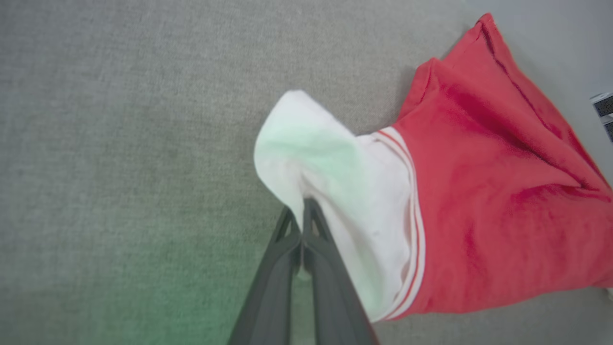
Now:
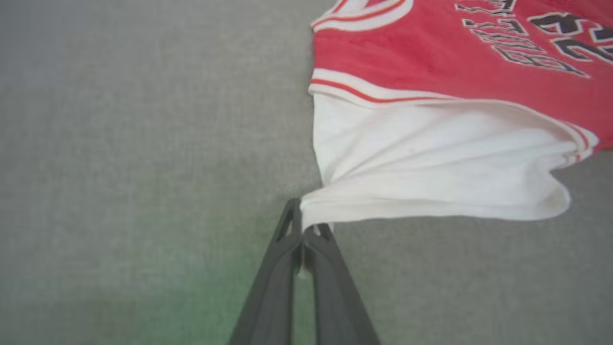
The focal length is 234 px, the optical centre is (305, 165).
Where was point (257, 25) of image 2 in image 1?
out of view
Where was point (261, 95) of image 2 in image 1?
[200, 12]
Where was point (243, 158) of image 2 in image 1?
[163, 70]
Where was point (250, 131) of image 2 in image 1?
[178, 44]
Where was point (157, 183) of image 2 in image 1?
[55, 75]
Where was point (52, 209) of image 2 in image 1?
out of view
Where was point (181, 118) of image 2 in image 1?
[100, 13]
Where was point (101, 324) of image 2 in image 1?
out of view
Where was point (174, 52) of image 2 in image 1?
out of view
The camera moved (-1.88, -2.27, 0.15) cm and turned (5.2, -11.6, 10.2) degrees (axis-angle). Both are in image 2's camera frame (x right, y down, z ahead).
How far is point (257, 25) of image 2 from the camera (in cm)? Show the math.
In image 1: out of view, so can't triangulate
Depth: about 19.7 cm
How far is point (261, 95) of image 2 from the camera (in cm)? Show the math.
In image 1: (200, 12)
Lens distortion: small
With the camera's turn undone = (200, 12) rotated by (-5.2, 11.6, -10.2) degrees = (236, 64)
Disparity in y = 64 - 95 = -31 px
Pixels from centre = 64 - 165 = -101 px
Depth = (focal length * move down - pixels from centre * move ahead) / disparity = (234 * (-2.27) - (-101) * 0.15) / (-31) = (-531.18 - (-15.15)) / (-31) = -516.03 / (-31) = 16.6 cm
